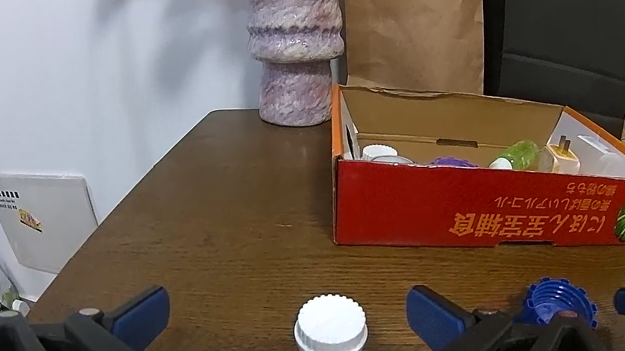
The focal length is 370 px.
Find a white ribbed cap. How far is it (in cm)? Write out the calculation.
Location: (330, 334)
Opposite edges: (293, 329), (367, 329)
Apparent span = 367 - 293 = 74 px
True span: about 4.0 cm
Depth = focal length * true span / apparent span = 370 * 4.0 / 74 = 20.0 cm
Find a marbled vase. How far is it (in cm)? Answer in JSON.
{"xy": [293, 40], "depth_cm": 43.4}
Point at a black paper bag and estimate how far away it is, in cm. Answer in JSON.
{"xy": [564, 25], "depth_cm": 36.7}
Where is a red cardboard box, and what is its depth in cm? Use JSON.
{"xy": [490, 214], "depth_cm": 24.4}
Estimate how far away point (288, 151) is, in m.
0.44
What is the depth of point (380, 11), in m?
0.46
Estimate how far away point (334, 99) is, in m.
0.37
